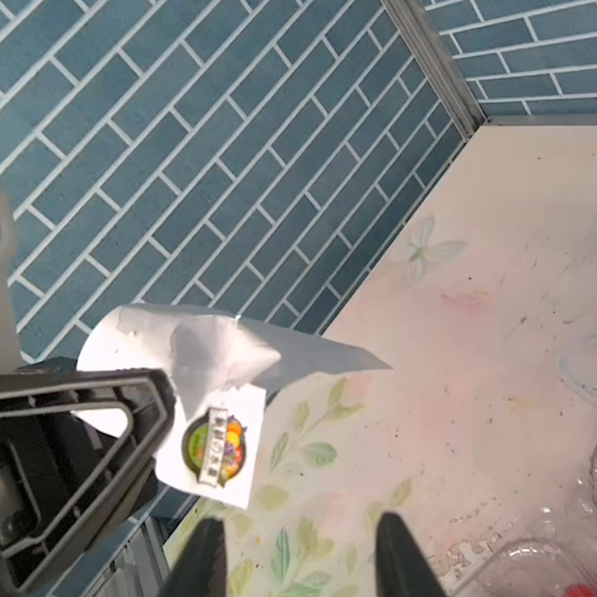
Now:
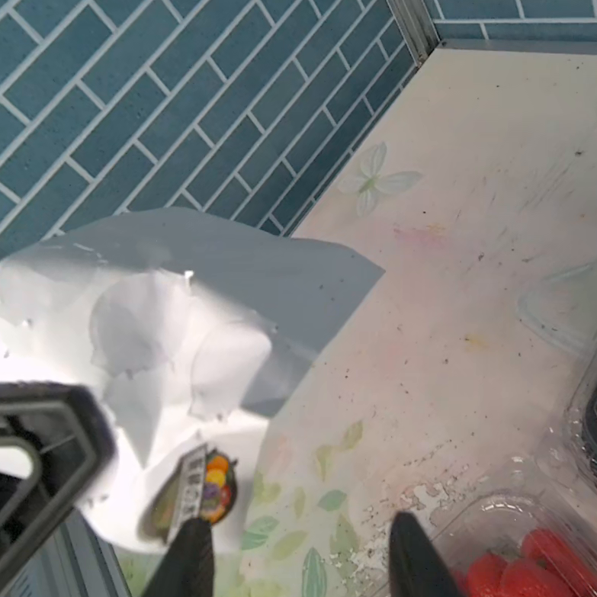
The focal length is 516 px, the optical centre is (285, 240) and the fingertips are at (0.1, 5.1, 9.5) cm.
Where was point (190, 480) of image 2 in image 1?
[216, 434]
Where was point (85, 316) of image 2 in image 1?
[168, 333]
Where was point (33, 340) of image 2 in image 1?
[134, 344]
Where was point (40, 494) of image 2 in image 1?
[131, 443]
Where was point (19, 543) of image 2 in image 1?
[115, 479]
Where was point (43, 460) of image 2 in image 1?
[134, 418]
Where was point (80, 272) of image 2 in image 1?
[168, 310]
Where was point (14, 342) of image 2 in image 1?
[122, 345]
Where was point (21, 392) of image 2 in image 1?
[123, 373]
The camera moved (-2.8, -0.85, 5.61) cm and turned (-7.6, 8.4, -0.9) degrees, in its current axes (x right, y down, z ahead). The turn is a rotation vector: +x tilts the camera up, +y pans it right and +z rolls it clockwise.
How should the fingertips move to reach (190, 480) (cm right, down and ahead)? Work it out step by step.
Same point in image 1: (216, 434)
Lens distortion: small
Corrected for the turn = (216, 434) rotated by (7.6, -8.4, 0.9) degrees = (139, 362)
Shift in y = 362 - 480 = -118 px
Pixels from centre = 362 - 240 = 122 px
Depth = (focal length * move down - pixels from centre * move ahead) / shift = (516 * (-0.85) - 122 * 5.61) / (-118) = (-438.6 - 684.42) / (-118) = -1123.02 / (-118) = 9.5 cm
Right of the camera ≈ -1.7 cm
Down from the camera ≈ 4.1 cm
Offset = (right, down, depth) - fingertips = (-1.7, 4.1, 9.5) - (0.1, 5.1, 9.5) = (-1.8, -1.0, 0.0) cm
Would the fingertips close on that exact spot? yes
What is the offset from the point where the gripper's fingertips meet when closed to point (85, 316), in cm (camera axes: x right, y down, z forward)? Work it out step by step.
Same point in image 1: (168, 333)
Lens distortion: small, but non-square pixels can throw off triangulation
Depth by eye ≈ 10.2 cm
Right of the camera = (x - centre x) * depth / focal length = (85 - 285) * 10.2 / 516 = -4.0 cm
Down from the camera = (y - centre y) * depth / focal length = (316 - 240) * 10.2 / 516 = 1.5 cm
Offset = (right, down, depth) - fingertips = (-4.0, 1.5, 10.2) - (0.1, 5.1, 9.5) = (-4.1, -3.6, 0.7) cm
Would the fingertips close on that exact spot? no
